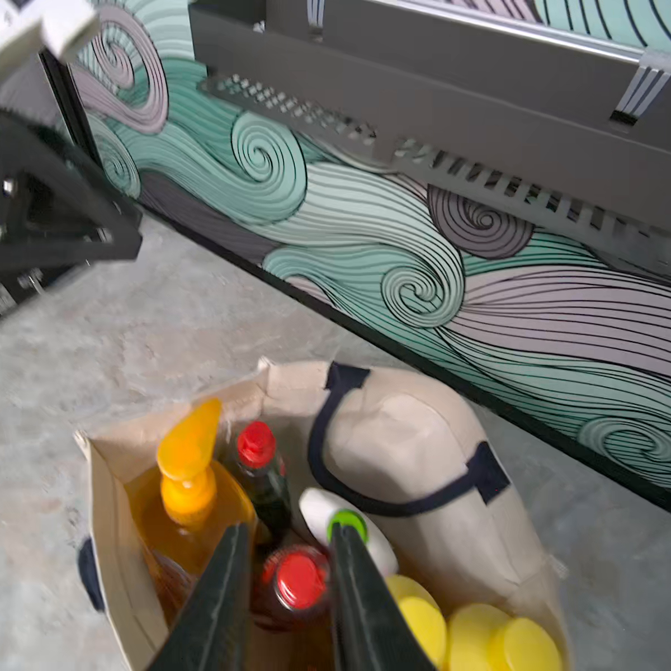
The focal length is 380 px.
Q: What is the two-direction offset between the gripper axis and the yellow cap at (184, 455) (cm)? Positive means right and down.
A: (-6.1, 7.6)
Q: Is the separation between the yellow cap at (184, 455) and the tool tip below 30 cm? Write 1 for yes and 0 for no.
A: 1
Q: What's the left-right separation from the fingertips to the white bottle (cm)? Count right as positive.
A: 2.9
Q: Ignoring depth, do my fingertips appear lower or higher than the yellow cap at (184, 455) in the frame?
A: lower
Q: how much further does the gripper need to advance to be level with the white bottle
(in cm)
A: 13.9
